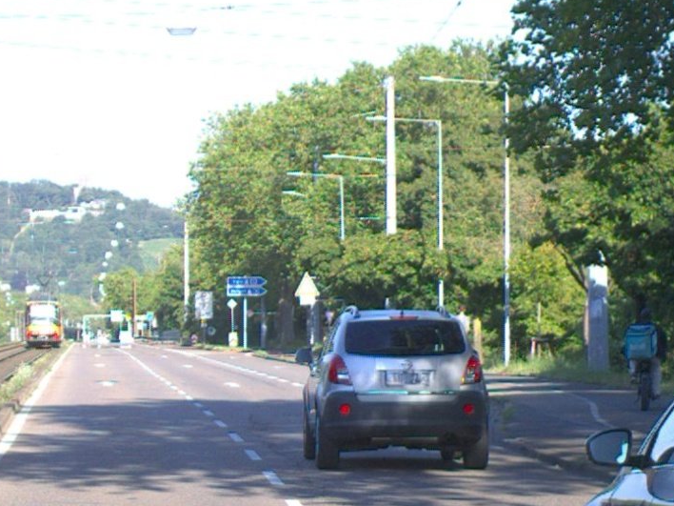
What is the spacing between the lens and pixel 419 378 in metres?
33.4

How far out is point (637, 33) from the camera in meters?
41.2

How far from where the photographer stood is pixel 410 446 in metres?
33.5

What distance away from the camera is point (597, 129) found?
138 feet
